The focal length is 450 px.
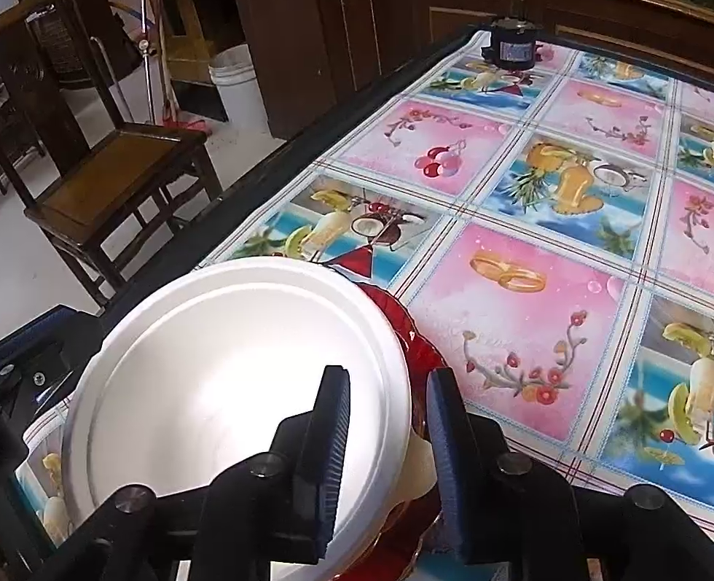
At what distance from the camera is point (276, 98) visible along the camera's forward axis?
5.575 feet

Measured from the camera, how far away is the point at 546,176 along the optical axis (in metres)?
0.350

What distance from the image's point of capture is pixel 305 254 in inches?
13.04

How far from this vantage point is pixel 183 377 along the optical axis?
0.208m

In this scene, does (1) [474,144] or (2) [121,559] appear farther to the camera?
(1) [474,144]

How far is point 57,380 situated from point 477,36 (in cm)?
65.8

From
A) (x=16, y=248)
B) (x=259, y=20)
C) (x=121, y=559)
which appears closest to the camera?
(x=121, y=559)

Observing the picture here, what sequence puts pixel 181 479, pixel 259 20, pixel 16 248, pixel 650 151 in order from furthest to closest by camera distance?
pixel 16 248 > pixel 259 20 > pixel 650 151 > pixel 181 479

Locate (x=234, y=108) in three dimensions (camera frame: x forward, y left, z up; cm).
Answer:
(186.8, 57.0, 81.6)

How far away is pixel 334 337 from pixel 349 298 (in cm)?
2.0

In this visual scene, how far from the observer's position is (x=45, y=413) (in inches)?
10.14

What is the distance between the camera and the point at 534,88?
45.0cm

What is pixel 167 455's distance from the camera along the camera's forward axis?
19.1 cm

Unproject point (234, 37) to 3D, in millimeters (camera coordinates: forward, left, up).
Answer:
(1828, 603, 1187)

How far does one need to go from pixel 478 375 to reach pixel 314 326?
110 mm

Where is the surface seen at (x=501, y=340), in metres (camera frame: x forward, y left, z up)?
(0.260, -0.087, -0.031)

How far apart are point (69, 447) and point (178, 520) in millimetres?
128

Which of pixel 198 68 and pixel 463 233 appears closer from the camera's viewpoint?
pixel 463 233

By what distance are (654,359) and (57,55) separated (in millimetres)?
4432

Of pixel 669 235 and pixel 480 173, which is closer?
pixel 669 235

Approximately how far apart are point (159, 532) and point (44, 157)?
3.228 meters

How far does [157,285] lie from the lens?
1.086ft

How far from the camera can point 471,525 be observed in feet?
0.222
